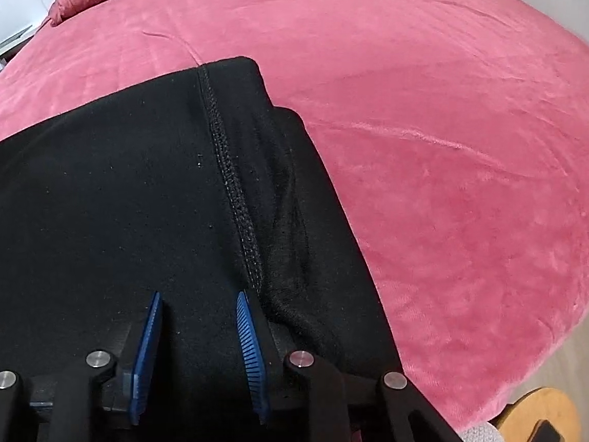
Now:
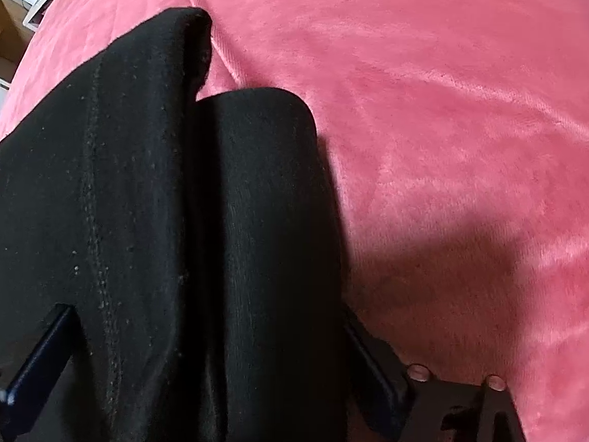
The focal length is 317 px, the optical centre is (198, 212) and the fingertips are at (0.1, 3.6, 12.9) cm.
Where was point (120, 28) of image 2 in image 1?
[129, 81]
